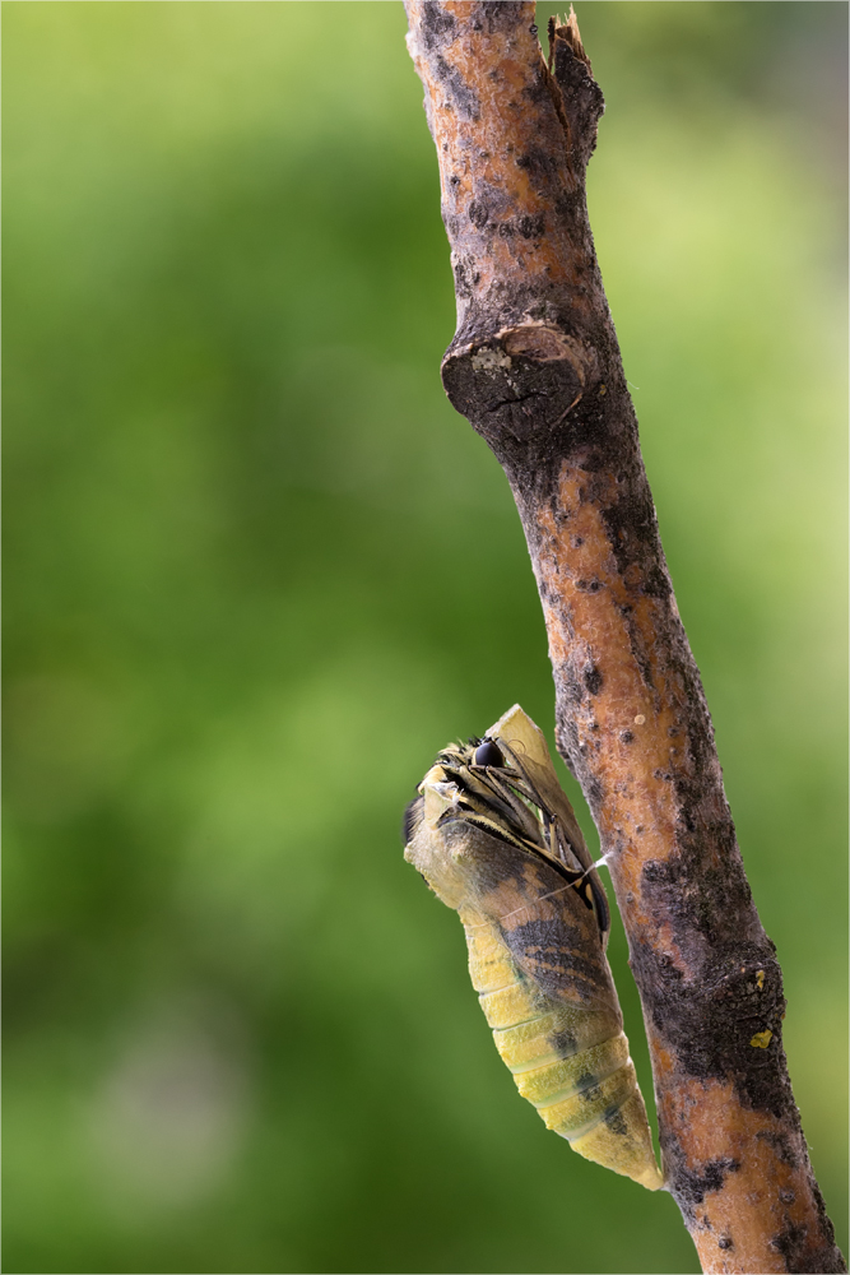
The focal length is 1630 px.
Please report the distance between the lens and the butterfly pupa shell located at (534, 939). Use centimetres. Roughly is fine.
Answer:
Close to 10 centimetres.
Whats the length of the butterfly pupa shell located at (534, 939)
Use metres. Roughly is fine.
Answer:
It's 0.03 metres long.
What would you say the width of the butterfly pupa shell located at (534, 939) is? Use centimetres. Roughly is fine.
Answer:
About 1 centimetre across.
